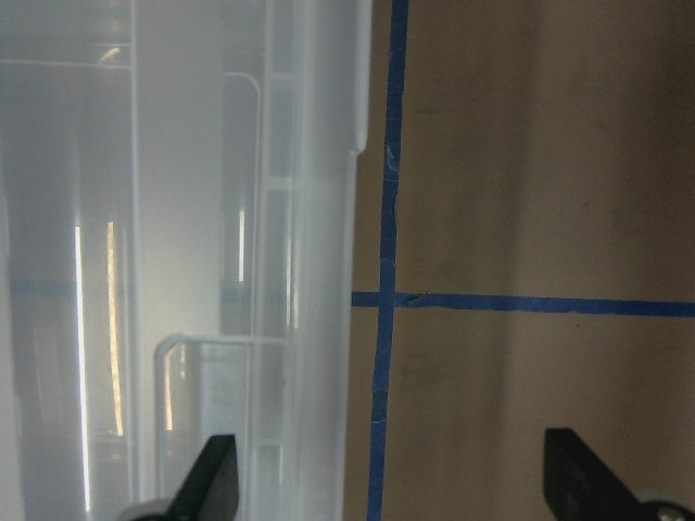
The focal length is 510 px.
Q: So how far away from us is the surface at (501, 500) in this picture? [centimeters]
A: 35.3
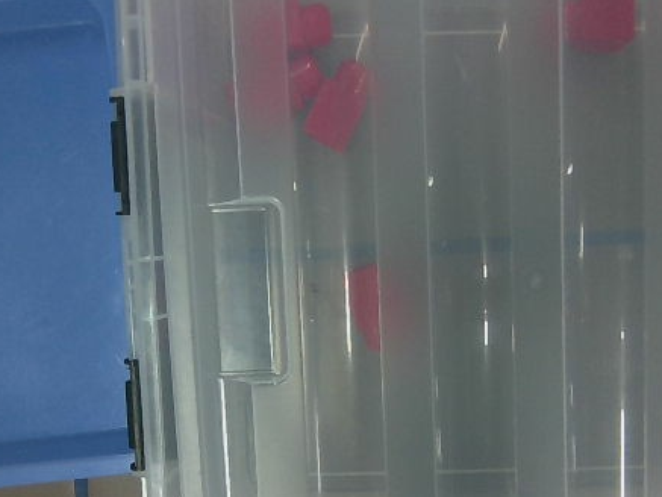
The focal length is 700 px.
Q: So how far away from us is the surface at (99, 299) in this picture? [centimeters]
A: 48.3
